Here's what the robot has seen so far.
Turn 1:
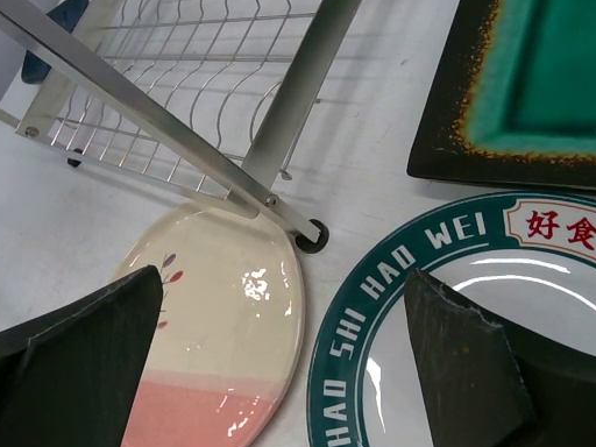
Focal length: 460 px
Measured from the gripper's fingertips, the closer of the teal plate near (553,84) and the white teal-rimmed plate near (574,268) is the white teal-rimmed plate.
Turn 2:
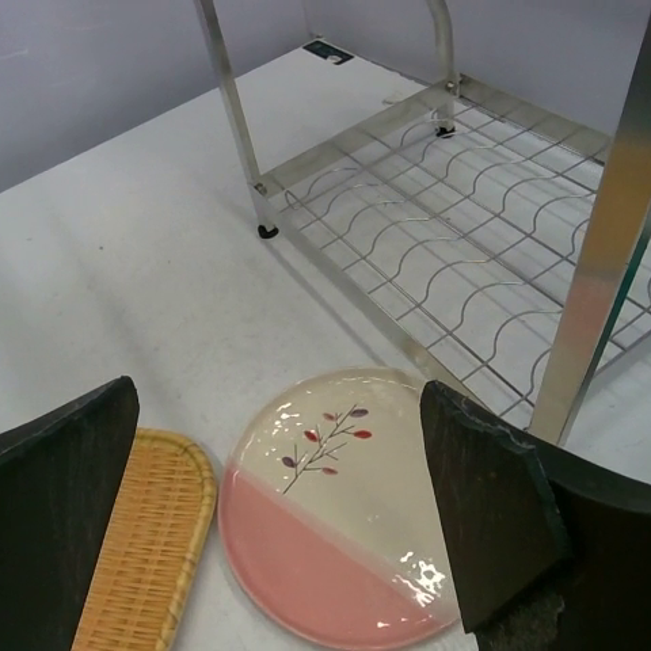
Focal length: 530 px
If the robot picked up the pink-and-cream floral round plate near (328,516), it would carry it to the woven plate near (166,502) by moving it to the left in the frame.
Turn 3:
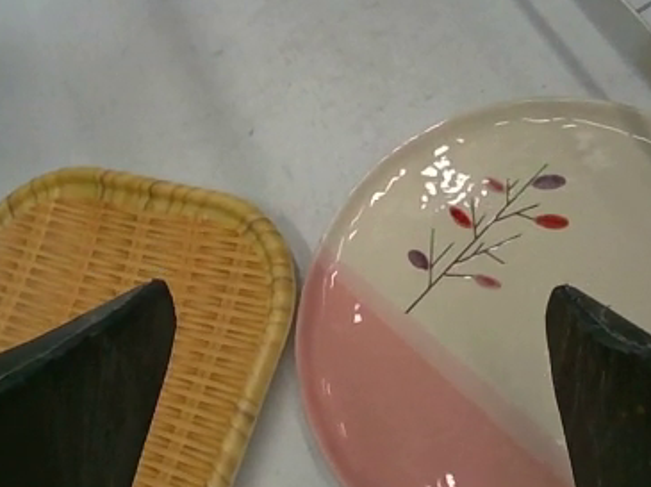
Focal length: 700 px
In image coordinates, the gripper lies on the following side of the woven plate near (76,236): right.
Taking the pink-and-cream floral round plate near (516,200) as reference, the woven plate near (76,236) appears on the left side in the photo.
